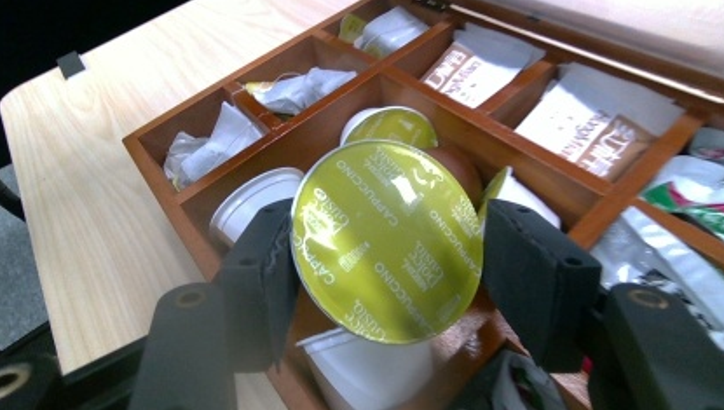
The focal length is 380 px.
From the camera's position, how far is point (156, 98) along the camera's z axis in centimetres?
31.0

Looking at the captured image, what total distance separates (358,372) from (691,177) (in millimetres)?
141

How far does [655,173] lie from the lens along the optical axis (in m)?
0.14

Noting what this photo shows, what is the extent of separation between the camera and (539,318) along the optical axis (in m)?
0.07

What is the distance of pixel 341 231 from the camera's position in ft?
0.29

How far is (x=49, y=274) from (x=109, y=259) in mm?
37

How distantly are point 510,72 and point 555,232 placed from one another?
14.1cm

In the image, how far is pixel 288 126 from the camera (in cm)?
18.6

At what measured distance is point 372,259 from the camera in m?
0.09

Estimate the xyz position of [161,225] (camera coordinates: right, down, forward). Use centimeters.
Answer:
(-12.1, 1.3, 22.6)

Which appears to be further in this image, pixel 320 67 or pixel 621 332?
pixel 320 67

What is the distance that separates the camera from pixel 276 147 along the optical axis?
0.602 feet

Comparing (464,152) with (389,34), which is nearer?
(464,152)

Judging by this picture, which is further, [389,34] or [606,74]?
[389,34]

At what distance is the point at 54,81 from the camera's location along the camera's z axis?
354 millimetres

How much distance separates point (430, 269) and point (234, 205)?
0.336 feet

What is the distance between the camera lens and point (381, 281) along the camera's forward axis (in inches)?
3.40

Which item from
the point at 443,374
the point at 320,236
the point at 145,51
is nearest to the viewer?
the point at 320,236

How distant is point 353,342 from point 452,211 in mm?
55

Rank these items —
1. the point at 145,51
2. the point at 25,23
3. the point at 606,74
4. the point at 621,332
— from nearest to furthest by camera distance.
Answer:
the point at 621,332 → the point at 606,74 → the point at 145,51 → the point at 25,23

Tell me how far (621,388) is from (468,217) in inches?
1.75

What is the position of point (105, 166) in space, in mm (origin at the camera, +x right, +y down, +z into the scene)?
(-183, -27, 268)

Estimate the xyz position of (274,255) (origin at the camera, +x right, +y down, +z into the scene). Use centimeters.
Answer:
(-1.8, 1.0, 7.6)
